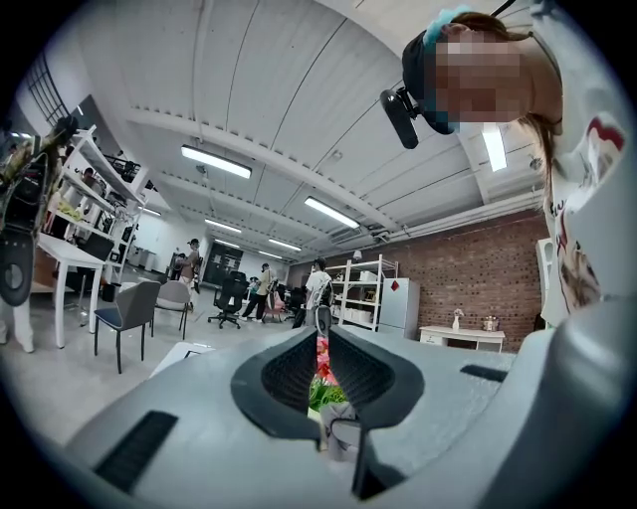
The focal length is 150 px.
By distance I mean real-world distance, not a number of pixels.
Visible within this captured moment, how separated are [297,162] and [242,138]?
0.928 metres

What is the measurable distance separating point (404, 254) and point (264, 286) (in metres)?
3.611

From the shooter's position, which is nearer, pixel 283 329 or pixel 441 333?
pixel 441 333

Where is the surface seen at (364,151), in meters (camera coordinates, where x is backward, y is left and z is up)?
(-1.816, -0.611, 1.399)

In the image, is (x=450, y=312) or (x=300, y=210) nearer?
(x=450, y=312)

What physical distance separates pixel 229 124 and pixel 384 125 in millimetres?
2089

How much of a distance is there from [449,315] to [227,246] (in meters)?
7.019

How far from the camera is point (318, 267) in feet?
9.148

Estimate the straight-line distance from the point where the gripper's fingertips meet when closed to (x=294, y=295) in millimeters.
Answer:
4937

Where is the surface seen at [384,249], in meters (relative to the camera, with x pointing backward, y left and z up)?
(-3.781, -1.684, 0.085)

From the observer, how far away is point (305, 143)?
185.3 centimetres

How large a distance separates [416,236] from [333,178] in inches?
82.04

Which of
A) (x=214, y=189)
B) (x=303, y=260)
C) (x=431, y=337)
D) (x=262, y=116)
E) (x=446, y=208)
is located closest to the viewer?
(x=262, y=116)

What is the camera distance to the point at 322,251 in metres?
6.039

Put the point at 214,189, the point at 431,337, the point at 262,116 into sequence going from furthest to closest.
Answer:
the point at 214,189 → the point at 431,337 → the point at 262,116

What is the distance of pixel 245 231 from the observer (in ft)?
17.805

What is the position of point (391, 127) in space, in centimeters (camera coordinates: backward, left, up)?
(-138.5, -84.3, 148.3)

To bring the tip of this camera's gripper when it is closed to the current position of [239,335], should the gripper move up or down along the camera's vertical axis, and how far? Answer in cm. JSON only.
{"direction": "down", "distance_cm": 145.6}

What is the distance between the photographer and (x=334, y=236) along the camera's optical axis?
15.132ft

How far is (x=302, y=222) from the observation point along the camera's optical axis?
4362 mm

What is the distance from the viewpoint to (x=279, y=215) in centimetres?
404.9

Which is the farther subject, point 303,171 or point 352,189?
point 352,189

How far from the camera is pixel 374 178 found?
2.270 meters

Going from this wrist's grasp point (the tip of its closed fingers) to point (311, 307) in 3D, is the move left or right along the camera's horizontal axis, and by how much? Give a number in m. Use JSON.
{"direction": "left", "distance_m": 0.175}

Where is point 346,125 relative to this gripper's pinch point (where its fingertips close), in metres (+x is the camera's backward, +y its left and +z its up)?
(-1.391, -0.311, 1.598)

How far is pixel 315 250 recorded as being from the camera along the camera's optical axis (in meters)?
6.017

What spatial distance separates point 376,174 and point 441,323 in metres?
2.815
